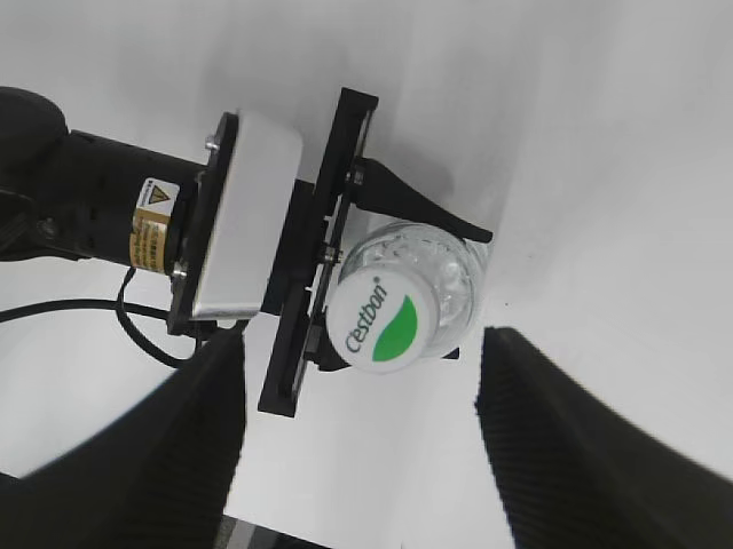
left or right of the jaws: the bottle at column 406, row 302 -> From what I can see, right.
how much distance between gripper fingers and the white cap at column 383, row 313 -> 3.7 cm from the fingertips.
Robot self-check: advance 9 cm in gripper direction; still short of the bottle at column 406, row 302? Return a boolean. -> false
